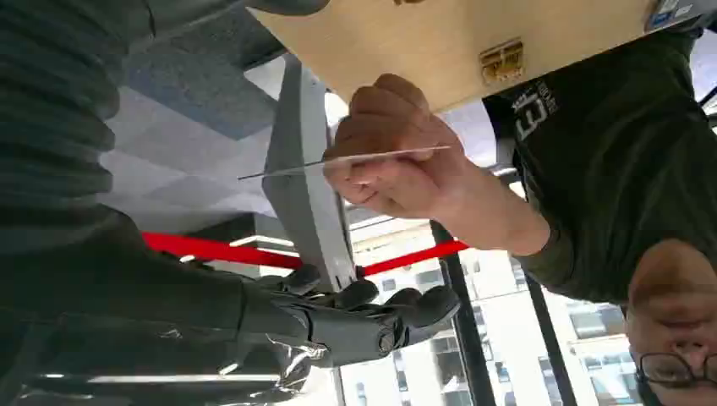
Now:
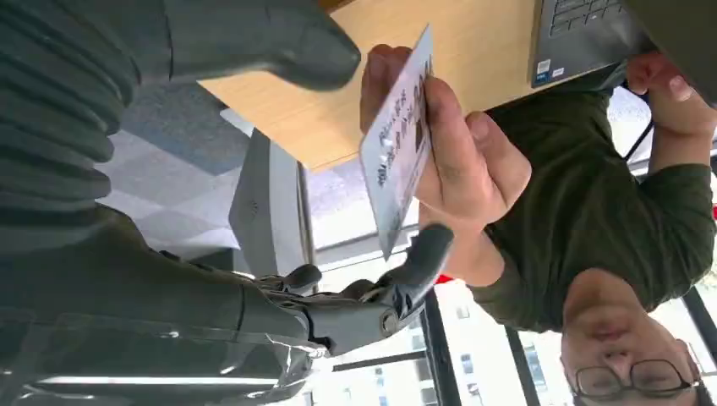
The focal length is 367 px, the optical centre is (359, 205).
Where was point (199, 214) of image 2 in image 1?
[224, 180]
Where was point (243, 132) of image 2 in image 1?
[268, 93]
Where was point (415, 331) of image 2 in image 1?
hidden
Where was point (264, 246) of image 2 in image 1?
[302, 212]
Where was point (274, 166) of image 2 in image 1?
[305, 128]
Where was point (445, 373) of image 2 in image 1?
[469, 327]
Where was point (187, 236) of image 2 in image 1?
[213, 202]
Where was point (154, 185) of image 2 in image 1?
[176, 152]
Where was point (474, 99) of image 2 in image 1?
[572, 48]
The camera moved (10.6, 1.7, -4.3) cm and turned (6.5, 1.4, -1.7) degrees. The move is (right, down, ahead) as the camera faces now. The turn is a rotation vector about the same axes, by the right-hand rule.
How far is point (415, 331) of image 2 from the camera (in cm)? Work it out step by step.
Same point in image 1: hidden, so can't triangulate
Depth ~ 325.4 cm
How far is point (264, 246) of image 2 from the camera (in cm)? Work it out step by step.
Same point in image 1: (302, 212)
Lens distortion: small
Corrected for the turn = (302, 212) rotated by (-6.5, -1.4, 1.7) degrees = (291, 252)
Parallax in x = 291 - 264 = 27 px
Pixels from centre = 291 - 359 = -68 px
Depth = (focal length * move right - pixels from centre * move ahead) / parallax = (367 * 10.6 - (-68) * (-4.3)) / 27 = (3890.2 - 292.4) / 27 = 3597.8 / 27 = 133.3 cm
